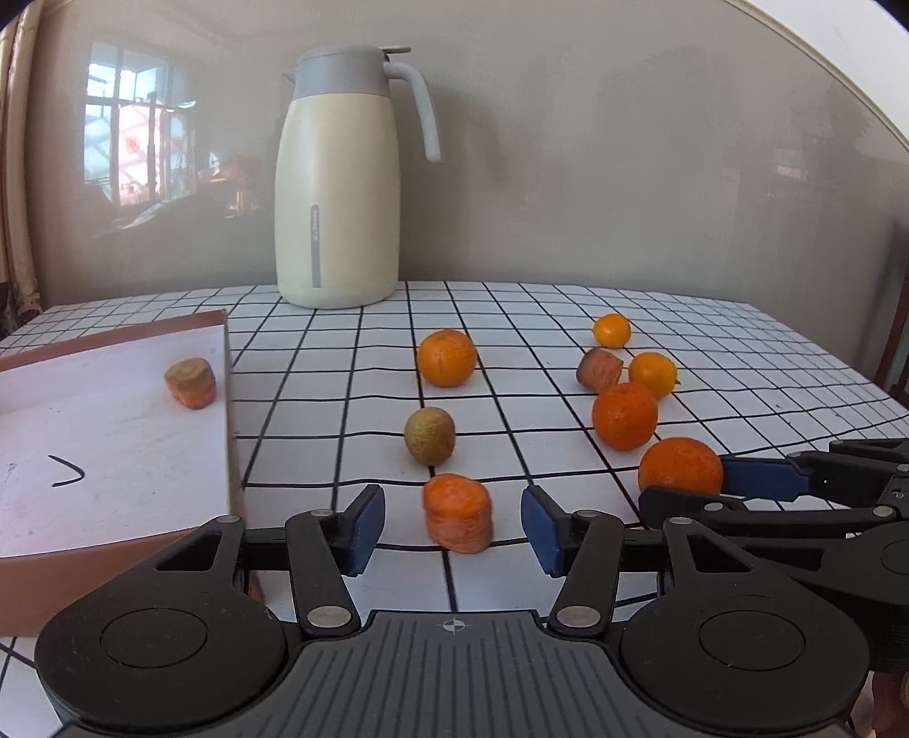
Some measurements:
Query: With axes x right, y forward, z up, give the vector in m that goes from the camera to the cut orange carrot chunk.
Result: (0.002, 0.152, -0.044)
